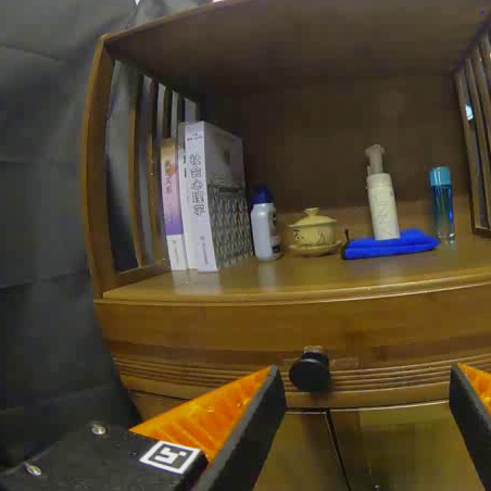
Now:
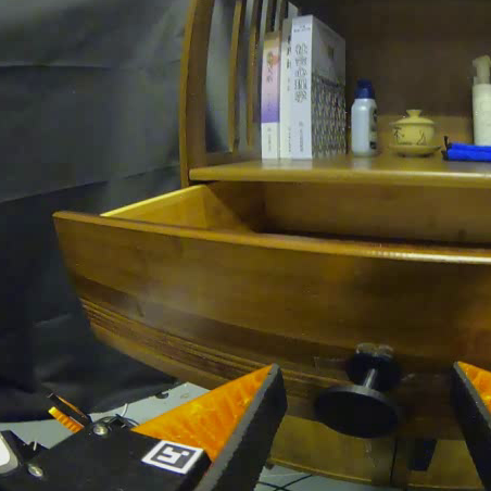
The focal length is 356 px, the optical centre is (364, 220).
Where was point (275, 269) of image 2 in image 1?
hidden
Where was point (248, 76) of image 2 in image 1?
[148, 187]
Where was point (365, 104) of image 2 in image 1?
[264, 209]
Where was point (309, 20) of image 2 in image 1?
[200, 126]
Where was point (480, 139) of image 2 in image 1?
[379, 230]
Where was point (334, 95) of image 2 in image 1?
[233, 200]
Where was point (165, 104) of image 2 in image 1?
[77, 201]
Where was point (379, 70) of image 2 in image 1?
[277, 163]
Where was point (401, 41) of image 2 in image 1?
[294, 133]
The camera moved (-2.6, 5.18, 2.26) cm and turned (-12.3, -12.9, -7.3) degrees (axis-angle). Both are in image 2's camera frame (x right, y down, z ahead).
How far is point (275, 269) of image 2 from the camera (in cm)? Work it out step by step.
In image 1: hidden, so can't triangulate
Depth by eye: about 16.2 cm
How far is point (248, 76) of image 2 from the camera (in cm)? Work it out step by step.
In image 1: (148, 187)
Lens distortion: too large to triangulate
Depth by eye: about 47.9 cm
